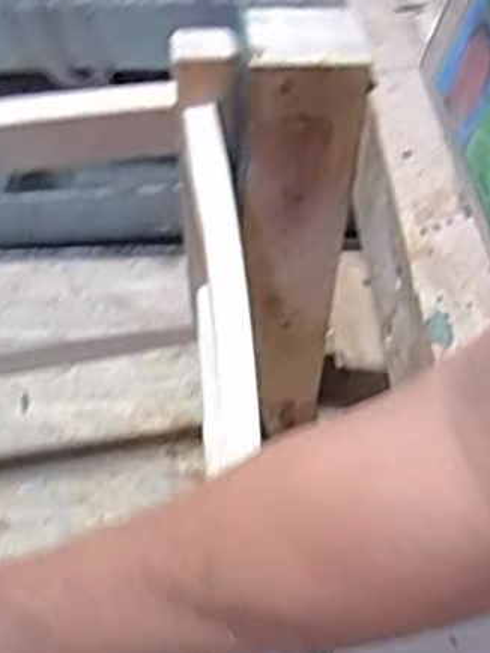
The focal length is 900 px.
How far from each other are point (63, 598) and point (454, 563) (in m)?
0.16

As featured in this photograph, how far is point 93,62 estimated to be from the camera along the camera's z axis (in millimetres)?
940

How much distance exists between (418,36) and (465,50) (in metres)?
0.39

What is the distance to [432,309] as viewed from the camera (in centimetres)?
50.2

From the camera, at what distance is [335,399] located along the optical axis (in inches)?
37.47

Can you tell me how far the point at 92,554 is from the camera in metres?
0.34

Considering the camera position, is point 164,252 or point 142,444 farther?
point 164,252

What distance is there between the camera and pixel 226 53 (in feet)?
2.05

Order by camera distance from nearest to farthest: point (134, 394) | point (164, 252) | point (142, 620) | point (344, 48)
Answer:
point (142, 620), point (344, 48), point (134, 394), point (164, 252)

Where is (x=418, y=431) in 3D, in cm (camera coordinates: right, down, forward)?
(5.1, 3.1, 26.2)

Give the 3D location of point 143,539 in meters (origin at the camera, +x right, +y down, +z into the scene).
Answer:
(-0.037, 0.078, 0.323)

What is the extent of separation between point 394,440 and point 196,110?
0.42m

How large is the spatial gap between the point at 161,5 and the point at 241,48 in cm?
32.5

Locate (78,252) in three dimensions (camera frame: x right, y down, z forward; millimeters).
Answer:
(-203, -88, 1131)

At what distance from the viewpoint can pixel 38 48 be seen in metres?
0.94

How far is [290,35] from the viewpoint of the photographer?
623 mm

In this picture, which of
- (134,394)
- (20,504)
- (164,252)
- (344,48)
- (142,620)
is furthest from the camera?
(164,252)

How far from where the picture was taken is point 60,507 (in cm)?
90.7

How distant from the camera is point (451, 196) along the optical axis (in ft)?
1.84

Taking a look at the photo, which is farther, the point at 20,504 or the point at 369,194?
the point at 20,504

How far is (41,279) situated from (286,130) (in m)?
0.54

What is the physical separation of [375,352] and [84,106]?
0.46m

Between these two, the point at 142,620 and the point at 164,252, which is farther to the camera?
the point at 164,252
